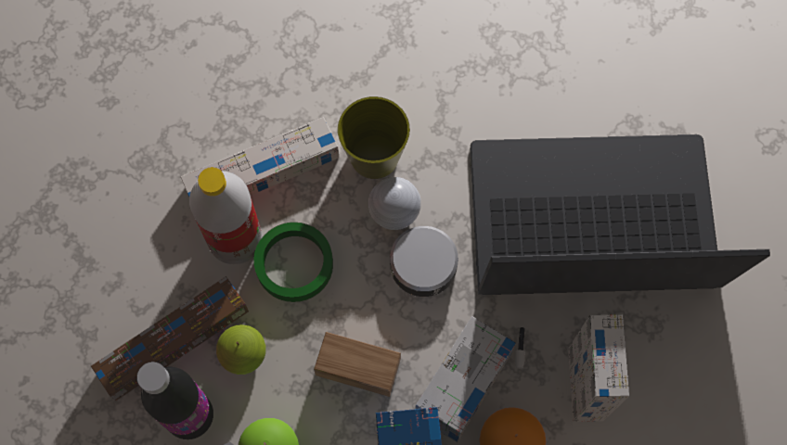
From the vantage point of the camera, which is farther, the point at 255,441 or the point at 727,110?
the point at 727,110

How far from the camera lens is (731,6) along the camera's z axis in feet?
5.221

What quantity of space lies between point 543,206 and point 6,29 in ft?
2.507

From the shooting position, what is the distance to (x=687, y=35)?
1577 millimetres

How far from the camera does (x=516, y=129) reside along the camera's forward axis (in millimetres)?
1530

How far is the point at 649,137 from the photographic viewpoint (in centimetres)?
151.4

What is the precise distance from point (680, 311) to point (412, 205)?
36.2cm

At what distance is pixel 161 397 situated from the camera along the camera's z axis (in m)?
1.217

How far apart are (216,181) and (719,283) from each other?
0.623 m

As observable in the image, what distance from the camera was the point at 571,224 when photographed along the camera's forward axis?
4.833 ft

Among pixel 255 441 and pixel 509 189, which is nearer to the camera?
pixel 255 441

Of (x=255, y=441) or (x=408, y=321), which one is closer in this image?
(x=255, y=441)

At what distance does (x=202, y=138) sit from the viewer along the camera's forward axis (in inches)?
60.03

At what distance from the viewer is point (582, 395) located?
4.373 feet

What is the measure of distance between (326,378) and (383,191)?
0.241 metres

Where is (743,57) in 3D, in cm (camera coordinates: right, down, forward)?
(47.4, -22.3, 156.6)

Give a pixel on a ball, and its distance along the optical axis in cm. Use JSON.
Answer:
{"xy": [394, 203], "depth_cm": 142.7}

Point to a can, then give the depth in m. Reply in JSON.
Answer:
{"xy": [423, 260], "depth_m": 1.434}

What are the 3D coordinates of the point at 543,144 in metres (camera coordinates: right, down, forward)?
(0.196, -0.102, 1.511)
